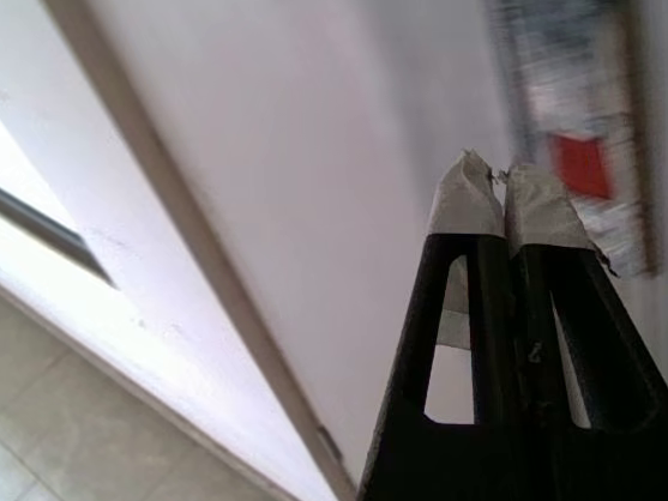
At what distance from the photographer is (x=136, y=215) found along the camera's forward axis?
1.041 m

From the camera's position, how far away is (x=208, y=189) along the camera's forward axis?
904 millimetres

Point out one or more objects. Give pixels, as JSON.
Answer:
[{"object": "blurry sticker", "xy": [569, 46]}]

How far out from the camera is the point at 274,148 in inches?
28.31

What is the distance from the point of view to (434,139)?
52.9 cm

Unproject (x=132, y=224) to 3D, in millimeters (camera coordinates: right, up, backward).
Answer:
(-264, 36, -1077)

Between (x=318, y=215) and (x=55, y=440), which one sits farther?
(x=55, y=440)

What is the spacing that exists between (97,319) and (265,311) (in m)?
0.852

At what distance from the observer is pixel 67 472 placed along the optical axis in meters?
2.023

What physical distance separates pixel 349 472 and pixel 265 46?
92.4 cm

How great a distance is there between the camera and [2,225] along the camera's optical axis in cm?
189.3

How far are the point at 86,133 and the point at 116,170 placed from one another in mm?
54

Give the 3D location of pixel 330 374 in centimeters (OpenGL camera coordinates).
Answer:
(-0.1, -16.4, -105.5)

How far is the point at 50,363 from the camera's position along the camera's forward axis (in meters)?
2.330

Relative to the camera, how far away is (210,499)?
183.3 cm

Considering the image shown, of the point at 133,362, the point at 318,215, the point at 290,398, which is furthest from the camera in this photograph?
the point at 133,362

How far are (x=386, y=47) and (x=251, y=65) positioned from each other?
0.577 feet

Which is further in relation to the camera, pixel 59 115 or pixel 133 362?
pixel 133 362
